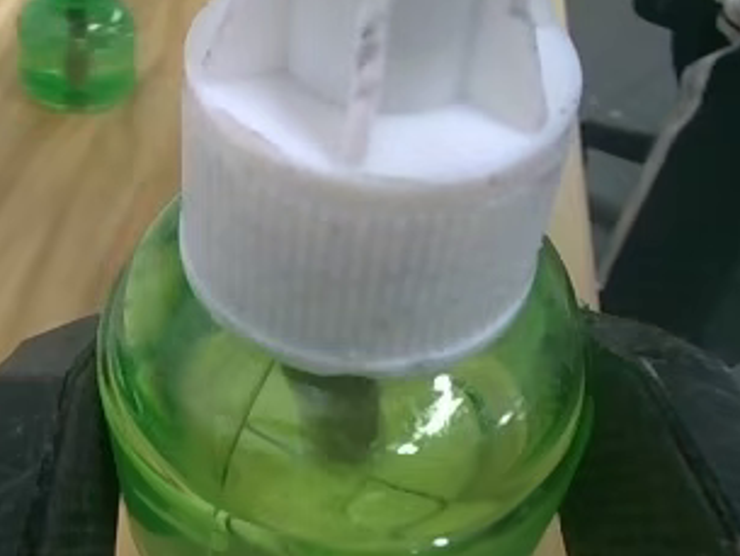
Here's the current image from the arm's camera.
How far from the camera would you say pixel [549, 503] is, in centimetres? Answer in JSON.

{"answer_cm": 7.9}

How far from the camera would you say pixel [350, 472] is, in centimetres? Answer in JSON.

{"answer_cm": 7.0}

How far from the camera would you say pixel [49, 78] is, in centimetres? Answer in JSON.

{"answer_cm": 32.5}

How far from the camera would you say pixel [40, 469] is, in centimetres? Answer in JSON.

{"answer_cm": 6.4}

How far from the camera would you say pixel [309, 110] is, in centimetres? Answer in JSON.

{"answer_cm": 5.9}

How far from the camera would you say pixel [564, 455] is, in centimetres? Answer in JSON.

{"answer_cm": 7.8}

